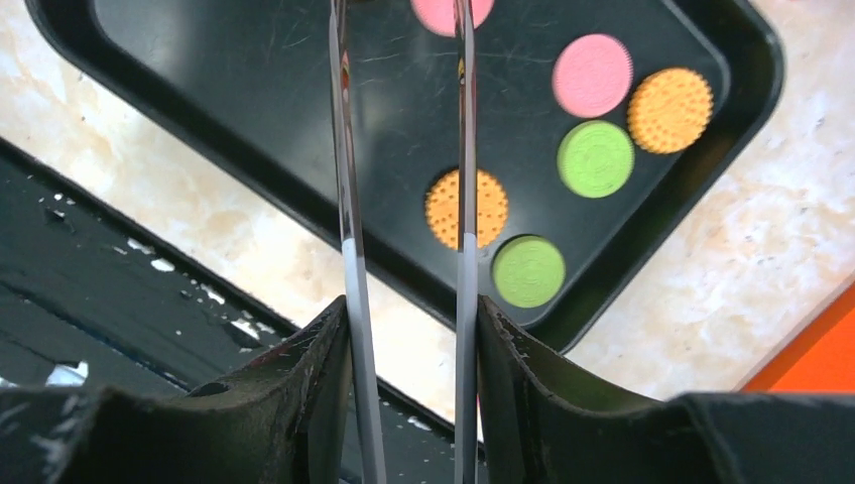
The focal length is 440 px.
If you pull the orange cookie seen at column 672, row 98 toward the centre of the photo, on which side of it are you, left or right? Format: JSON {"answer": "left"}
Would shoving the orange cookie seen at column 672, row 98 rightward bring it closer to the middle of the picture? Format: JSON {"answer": "no"}
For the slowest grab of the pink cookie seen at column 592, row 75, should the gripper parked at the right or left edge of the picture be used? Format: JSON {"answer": "left"}
